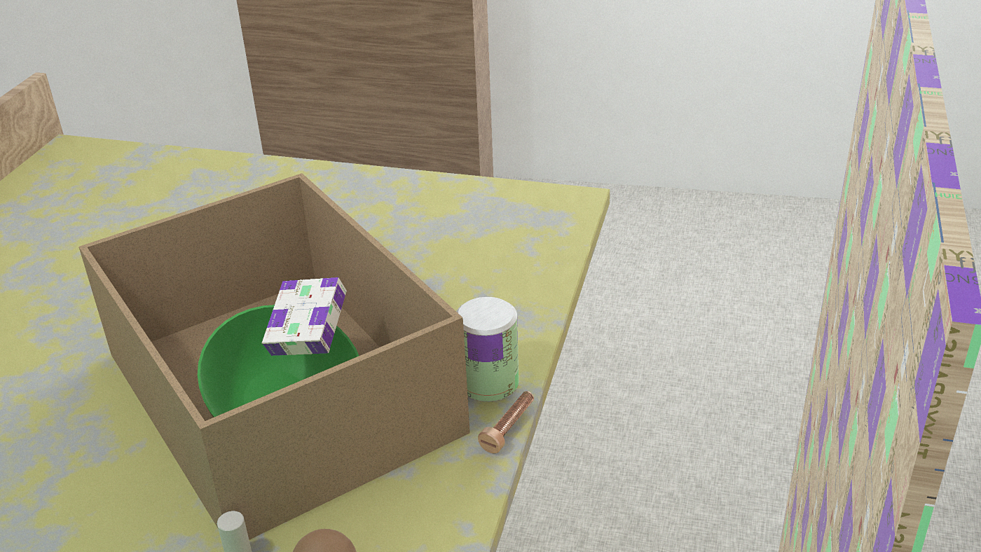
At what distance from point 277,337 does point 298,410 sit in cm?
16.0

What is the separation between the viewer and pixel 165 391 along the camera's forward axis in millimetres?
1130

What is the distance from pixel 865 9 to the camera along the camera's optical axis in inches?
122.52

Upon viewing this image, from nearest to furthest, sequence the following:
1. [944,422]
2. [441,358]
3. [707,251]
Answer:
[944,422] < [441,358] < [707,251]

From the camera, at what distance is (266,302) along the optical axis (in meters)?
1.49

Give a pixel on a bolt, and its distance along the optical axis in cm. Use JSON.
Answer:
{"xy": [496, 433], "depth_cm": 121.9}

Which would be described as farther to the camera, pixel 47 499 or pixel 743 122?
pixel 743 122

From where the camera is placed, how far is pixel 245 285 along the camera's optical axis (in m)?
1.47

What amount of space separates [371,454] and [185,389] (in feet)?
0.98

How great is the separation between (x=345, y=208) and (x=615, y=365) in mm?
1303

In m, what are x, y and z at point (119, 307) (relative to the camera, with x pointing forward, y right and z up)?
(1.202, -0.415, -0.036)

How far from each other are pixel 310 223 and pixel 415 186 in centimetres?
31.6

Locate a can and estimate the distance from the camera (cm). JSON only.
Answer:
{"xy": [490, 348], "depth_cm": 125.5}

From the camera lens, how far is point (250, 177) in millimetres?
1787

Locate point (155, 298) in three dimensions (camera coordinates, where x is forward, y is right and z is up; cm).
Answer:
(139.5, -43.5, -2.9)

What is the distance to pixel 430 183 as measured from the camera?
1.75m

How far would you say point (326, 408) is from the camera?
111.4 centimetres

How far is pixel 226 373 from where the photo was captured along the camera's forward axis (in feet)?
4.18
